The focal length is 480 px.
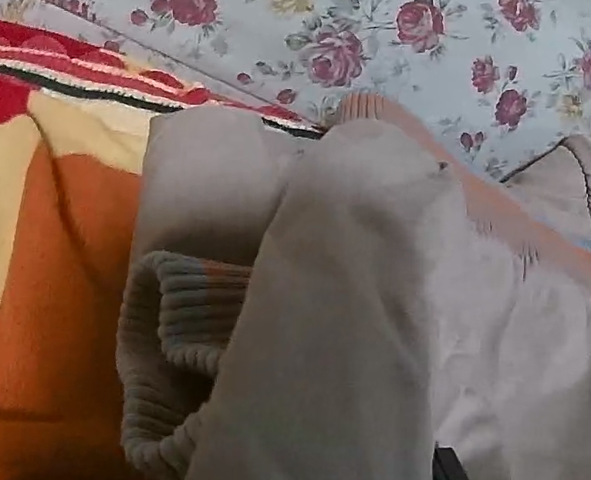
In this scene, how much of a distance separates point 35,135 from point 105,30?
3.27 inches

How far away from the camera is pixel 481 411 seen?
0.399 feet

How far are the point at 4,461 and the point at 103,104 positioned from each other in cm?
16.1

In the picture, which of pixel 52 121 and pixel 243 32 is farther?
pixel 243 32

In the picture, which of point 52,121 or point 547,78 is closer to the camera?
point 52,121

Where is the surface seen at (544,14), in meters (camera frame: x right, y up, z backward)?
(0.131, 0.133, -0.216)

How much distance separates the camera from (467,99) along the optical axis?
0.760 ft

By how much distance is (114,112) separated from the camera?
0.201 meters

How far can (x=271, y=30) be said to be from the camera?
215 mm

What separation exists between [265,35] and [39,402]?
0.610 feet

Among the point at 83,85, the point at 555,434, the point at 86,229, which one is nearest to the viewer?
the point at 555,434

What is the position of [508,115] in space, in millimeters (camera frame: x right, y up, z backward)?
(112, 72, -234)

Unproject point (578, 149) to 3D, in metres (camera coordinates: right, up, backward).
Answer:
(0.156, 0.059, -0.232)

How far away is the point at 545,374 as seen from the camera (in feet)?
0.438

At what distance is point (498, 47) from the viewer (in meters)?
0.220

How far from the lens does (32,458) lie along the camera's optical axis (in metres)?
0.094

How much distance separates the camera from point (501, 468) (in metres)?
0.113

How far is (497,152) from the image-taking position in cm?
24.5

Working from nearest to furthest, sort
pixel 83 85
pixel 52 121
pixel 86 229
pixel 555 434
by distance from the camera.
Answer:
1. pixel 555 434
2. pixel 86 229
3. pixel 52 121
4. pixel 83 85

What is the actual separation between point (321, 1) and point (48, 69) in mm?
133

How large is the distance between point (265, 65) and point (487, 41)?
113 millimetres

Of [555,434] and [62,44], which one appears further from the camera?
[62,44]

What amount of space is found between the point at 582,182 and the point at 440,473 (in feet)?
0.662
